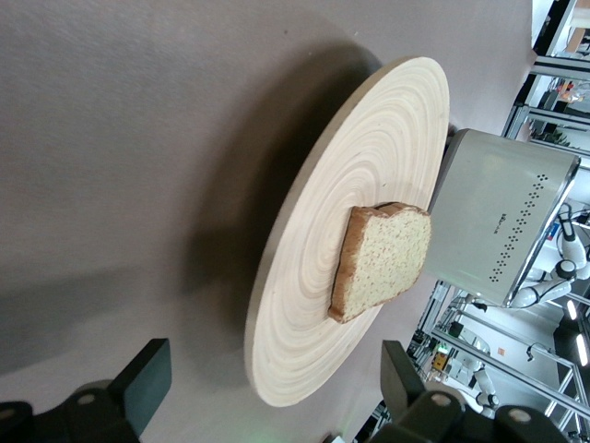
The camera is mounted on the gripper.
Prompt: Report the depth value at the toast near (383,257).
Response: Roughly 356 mm

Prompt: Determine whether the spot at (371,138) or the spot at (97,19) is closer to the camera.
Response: The spot at (97,19)

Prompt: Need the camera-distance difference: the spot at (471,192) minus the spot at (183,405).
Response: Roughly 297 mm

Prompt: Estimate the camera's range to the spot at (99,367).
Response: Roughly 172 mm

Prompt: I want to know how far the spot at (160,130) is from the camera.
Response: Roughly 152 mm

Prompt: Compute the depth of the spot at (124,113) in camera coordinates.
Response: Roughly 136 mm

